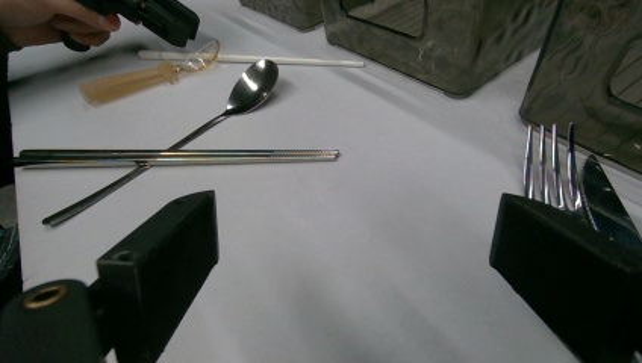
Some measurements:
**20 inches: is point (97, 206) farther than that from the camera? (Y/N)**
N

**What distance is point (134, 220) from the camera at? No need to be exact. Answer in a sentence.**
The image puts point (134, 220) at a depth of 8 inches.

**Is point (132, 185) less than 6 inches from the camera? (Y/N)**
N

**does point (441, 121) sit further than 10 inches away from the lens
(Y/N)**
N

**Under 30 inches from the camera, point (196, 58)? (Y/N)**
Y

**Tell me the distance from the viewpoint to point (258, 53). No need to be exact. Answer in a sentence.**
The camera sees point (258, 53) at a depth of 12 inches.

**Estimate the camera's range to point (462, 86). No need to be exact. Answer in a sentence.**
The depth of point (462, 86) is 8 inches.

